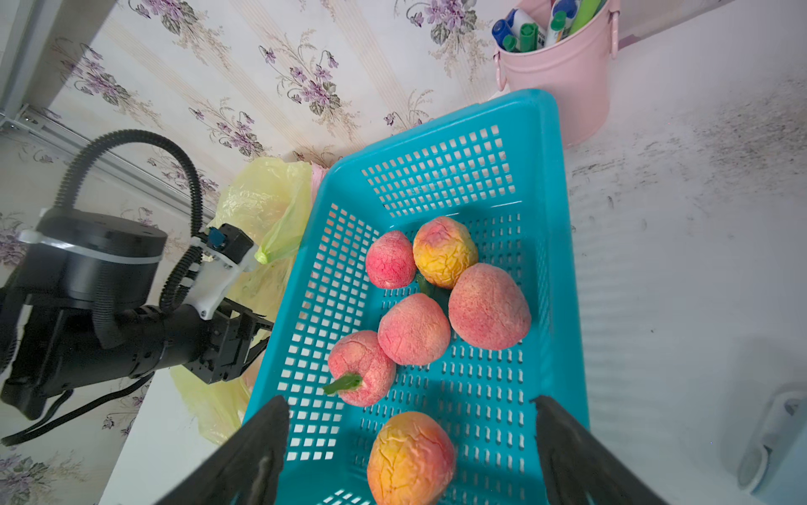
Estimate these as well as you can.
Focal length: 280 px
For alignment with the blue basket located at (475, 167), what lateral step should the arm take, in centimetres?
Right 7.1 centimetres.

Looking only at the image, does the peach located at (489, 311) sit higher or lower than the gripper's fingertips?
Higher.

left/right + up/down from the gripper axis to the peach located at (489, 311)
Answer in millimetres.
Right 64 millimetres; down 52 millimetres.

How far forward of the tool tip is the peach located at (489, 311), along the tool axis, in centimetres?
Roughly 11.8 centimetres.

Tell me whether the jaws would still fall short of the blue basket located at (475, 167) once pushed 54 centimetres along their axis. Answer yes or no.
No.

